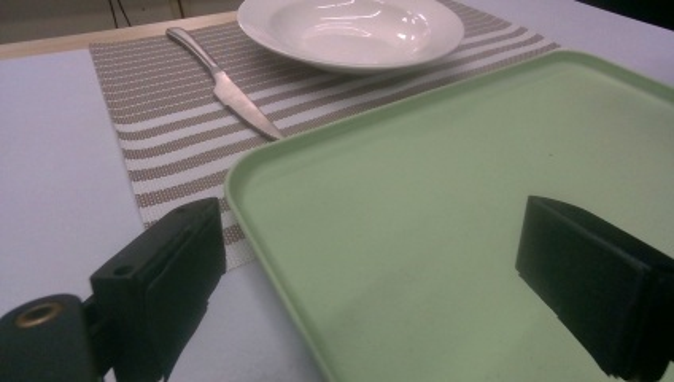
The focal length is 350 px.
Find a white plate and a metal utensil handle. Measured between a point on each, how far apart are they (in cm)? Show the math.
White plate: at (352, 35), depth: about 36.1 cm
Metal utensil handle: at (177, 34), depth: about 34.5 cm
Difference across the image: about 17.6 cm
Depth difference = 36.1 - 34.5 = 1.6 cm
Straight-line distance = sqrt(difference across the image^2 + depth difference^2) = sqrt(17.6^2 + 1.6^2) = 17.7 cm
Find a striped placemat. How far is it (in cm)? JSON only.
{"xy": [186, 139], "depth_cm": 23.9}
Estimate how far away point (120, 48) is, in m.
0.327
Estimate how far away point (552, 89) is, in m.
0.310
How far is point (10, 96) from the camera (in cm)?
26.2
